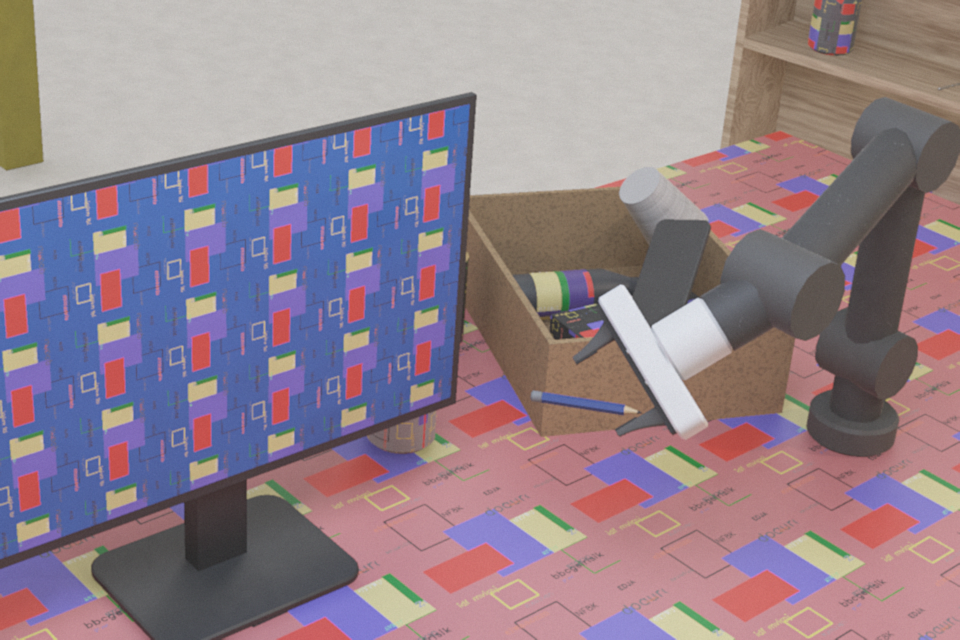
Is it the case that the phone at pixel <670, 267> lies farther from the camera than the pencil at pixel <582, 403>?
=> Yes.
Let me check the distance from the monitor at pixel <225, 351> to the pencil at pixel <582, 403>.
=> 0.33 m.
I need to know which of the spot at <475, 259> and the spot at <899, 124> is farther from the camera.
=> The spot at <475, 259>.
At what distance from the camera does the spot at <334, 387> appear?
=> 1.58 m.
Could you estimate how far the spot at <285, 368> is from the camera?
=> 1.53 m.
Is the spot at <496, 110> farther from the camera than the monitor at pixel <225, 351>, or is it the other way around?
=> The spot at <496, 110>.
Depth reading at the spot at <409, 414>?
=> 1.67 m.
